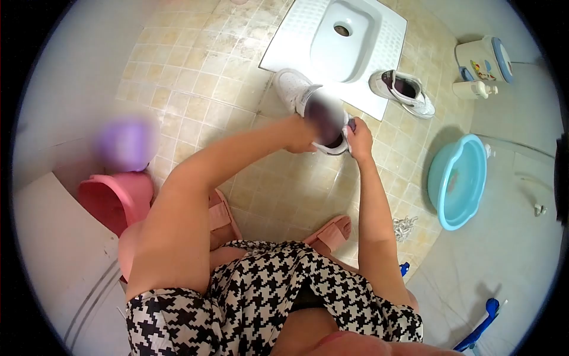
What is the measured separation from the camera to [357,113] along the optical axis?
0.52 m

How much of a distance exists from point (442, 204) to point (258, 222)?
656 millimetres

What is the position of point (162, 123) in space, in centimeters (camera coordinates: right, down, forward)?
(-41.0, -18.4, 45.6)

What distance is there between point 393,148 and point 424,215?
1.250 ft

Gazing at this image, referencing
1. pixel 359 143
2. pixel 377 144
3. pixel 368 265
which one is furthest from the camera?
pixel 377 144

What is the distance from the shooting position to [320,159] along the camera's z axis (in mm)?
555

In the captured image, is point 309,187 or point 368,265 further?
point 309,187

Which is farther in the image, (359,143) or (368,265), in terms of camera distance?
(359,143)

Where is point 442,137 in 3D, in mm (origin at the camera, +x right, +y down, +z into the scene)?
(646, -183, 557)

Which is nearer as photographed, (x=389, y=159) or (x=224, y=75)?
(x=224, y=75)

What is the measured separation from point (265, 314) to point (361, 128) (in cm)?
43.2

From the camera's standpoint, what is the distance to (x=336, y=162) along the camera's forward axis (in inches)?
22.15

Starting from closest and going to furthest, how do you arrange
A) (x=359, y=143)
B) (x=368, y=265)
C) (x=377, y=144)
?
(x=368, y=265)
(x=359, y=143)
(x=377, y=144)

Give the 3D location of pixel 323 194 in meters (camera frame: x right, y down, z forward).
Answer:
(0.109, 0.046, 0.582)

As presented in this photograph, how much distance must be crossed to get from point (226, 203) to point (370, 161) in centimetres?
43.3

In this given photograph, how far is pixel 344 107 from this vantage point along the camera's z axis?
50.3 cm

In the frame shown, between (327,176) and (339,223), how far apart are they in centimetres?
16.0

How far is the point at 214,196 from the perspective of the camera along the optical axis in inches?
20.44

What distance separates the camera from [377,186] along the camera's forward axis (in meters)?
0.38

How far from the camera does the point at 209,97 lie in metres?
0.46

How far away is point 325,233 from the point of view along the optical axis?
1.880 feet

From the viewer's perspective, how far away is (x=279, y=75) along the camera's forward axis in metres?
0.42

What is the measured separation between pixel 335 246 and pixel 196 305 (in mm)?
535
